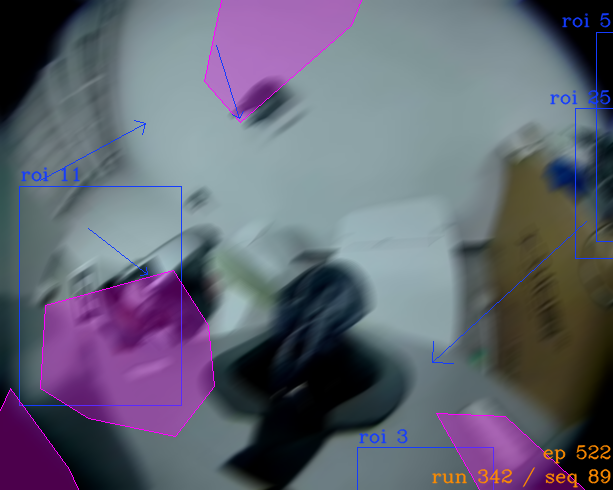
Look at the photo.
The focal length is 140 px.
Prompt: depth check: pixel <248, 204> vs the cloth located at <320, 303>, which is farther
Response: Pixel <248, 204>

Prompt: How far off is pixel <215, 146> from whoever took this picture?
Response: 66.4 cm

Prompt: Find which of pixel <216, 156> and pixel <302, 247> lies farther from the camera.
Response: Pixel <302, 247>

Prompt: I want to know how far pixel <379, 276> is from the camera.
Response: 40.4 cm

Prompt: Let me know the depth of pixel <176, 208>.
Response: 162.5 cm

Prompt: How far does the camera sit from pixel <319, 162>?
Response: 59.2 cm

